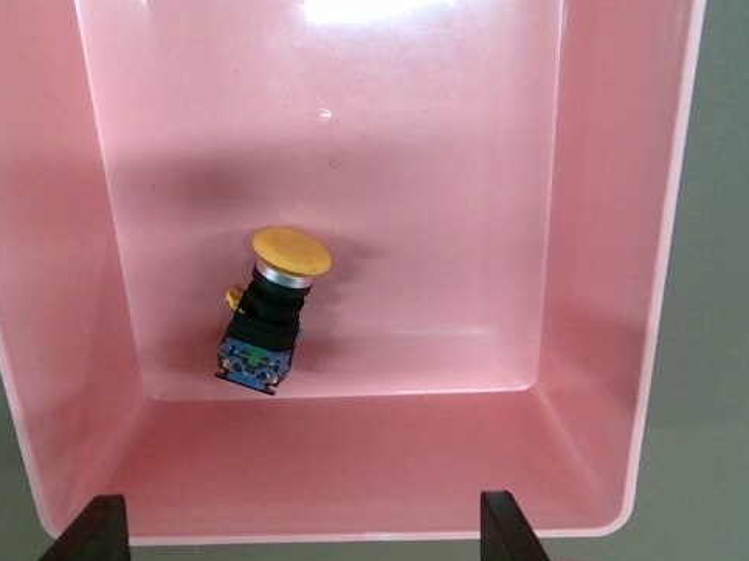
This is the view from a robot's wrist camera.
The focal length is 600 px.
distance from fingertips to the pink bin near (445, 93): 7.7 inches
